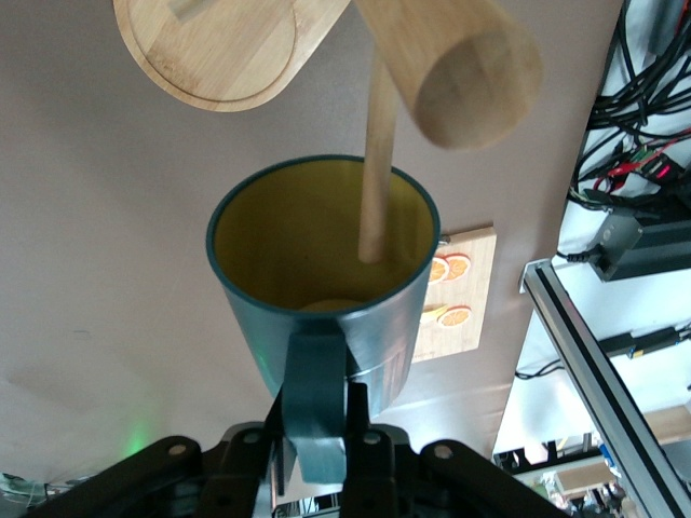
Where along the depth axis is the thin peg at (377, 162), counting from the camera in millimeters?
140 millimetres.
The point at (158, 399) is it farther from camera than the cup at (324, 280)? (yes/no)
Yes.
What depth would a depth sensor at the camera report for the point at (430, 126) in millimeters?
98 millimetres.
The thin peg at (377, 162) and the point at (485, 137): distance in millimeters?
44 millimetres.
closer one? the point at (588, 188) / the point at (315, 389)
The point at (315, 389).
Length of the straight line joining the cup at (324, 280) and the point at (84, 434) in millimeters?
894 millimetres.
